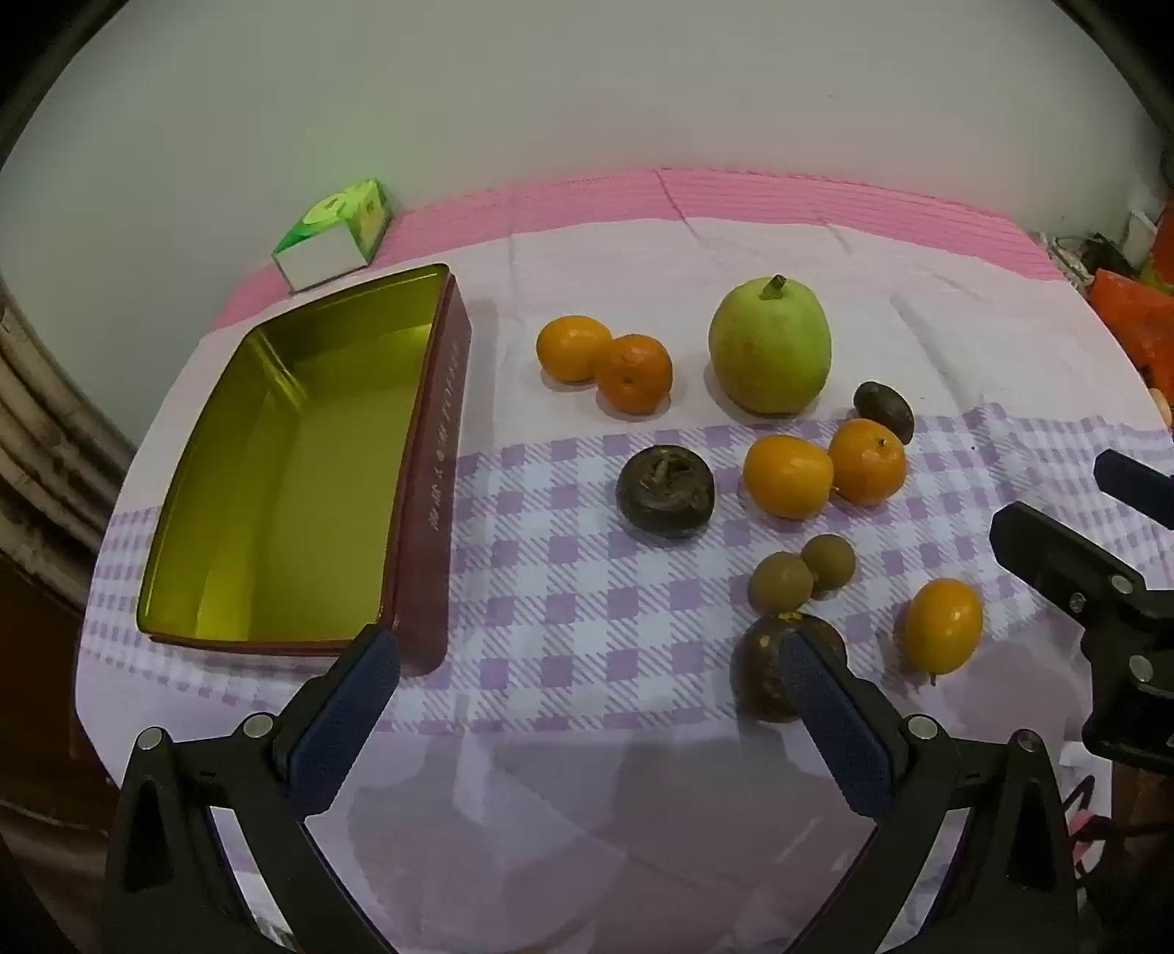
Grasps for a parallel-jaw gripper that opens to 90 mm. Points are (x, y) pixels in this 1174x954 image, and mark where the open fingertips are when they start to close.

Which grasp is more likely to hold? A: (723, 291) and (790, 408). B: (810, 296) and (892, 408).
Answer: A

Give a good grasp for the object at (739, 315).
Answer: [[696, 344], [838, 330]]

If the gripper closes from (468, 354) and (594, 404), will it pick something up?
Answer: No

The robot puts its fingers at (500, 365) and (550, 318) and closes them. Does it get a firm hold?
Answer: No

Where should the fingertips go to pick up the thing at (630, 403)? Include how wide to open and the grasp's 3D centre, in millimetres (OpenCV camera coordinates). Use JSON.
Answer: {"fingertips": [[526, 362], [677, 413]], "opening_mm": 89, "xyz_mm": [5, -57, 226]}

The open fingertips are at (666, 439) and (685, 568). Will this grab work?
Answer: Yes

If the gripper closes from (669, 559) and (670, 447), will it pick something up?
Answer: Yes

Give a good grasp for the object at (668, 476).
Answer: [[605, 567], [714, 439]]

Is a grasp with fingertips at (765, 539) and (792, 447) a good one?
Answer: Yes

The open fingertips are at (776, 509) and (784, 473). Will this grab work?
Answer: No

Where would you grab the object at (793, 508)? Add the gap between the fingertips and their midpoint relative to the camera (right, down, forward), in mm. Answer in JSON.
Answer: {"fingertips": [[715, 474], [841, 487]], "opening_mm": 61, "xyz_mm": [86, -7, 188]}

